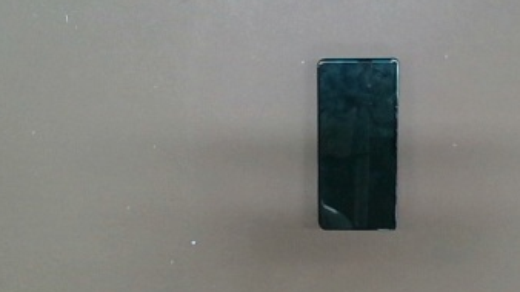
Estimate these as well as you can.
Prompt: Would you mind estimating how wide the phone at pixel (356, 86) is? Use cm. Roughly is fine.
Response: 7 cm

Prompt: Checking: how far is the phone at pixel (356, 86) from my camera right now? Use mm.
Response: 527 mm

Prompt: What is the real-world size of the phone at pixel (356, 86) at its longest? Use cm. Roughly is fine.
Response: 15 cm

